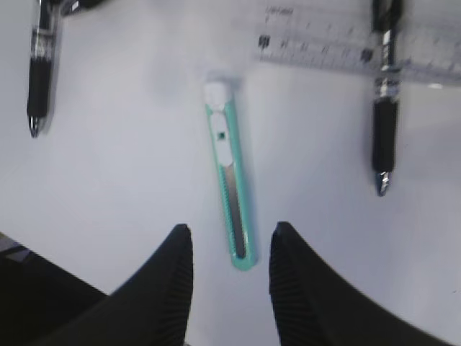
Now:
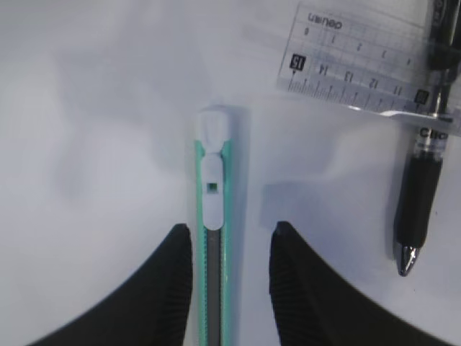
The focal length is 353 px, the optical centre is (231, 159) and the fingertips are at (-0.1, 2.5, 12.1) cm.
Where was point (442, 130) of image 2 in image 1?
[393, 78]
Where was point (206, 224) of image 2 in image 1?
[221, 163]
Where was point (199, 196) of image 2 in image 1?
[213, 143]
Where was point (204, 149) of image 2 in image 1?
[211, 110]
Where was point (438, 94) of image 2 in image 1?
[385, 50]
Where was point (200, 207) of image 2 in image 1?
[215, 151]
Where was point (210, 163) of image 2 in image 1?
[218, 119]
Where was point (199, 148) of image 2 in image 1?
[208, 110]
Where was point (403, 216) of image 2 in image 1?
[372, 149]
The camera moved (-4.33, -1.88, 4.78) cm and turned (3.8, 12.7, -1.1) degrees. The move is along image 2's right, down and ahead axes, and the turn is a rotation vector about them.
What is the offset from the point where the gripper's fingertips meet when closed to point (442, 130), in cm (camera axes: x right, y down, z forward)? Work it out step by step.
Match in image 1: (393, 78)
Lens distortion: small
Corrected for the turn = (393, 78) rotated by (-3.8, -12.7, 1.1) degrees = (306, 109)
Disparity in x = 306 − 442 = -136 px
Pixels from centre = 306 − 231 = 75 px
Depth = (focal length × move right − pixels from centre × move ahead) / disparity = (353 × (-4.33) − 75 × 4.78) / (-136) = (-1528.49 − 358.5) / (-136) = -1886.99 / (-136) = 13.9 cm
Right of the camera = (x − centre x) × depth / focal length = (442 − 231) × 13.9 / 353 = 8.3 cm
Down from the camera = (y − centre y) × depth / focal length = (130 − 159) × 13.9 / 353 = -1.1 cm
Offset = (right, down, depth) − fingertips = (8.3, -1.1, 13.9) − (-0.1, 2.5, 12.1) = (8.4, -3.6, 1.8) cm
Between the fingers? no
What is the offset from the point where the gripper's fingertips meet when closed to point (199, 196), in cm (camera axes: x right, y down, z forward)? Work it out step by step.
Match in image 1: (213, 143)
Lens distortion: small
Corrected for the turn = (213, 143) rotated by (-3.8, -12.7, 1.1) degrees = (132, 165)
Disparity in x = 132 − 199 = -67 px
Pixels from centre = 132 − 231 = -99 px
Depth = (focal length × move right − pixels from centre × move ahead) / disparity = (353 × (-4.33) − (-99) × 4.78) / (-67) = (-1528.49 − (-473.22)) / (-67) = -1055.27 / (-67) = 15.8 cm
Right of the camera = (x − centre x) × depth / focal length = (199 − 231) × 15.8 / 353 = -1.4 cm
Down from the camera = (y − centre y) × depth / focal length = (196 − 159) × 15.8 / 353 = 1.7 cm
Offset = (right, down, depth) − fingertips = (-1.4, 1.7, 15.8) − (-0.1, 2.5, 12.1) = (-1.3, -0.8, 3.7) cm
Between the fingers? no
